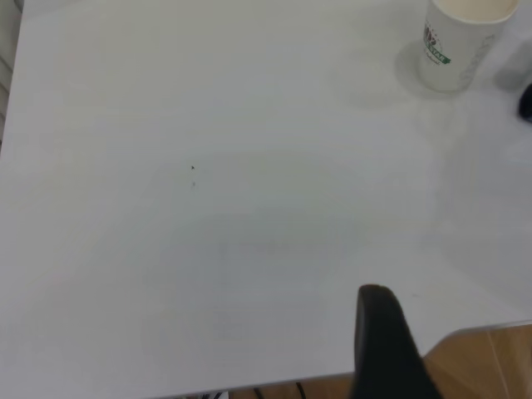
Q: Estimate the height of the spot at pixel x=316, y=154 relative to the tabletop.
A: Approximately 0.000 metres.
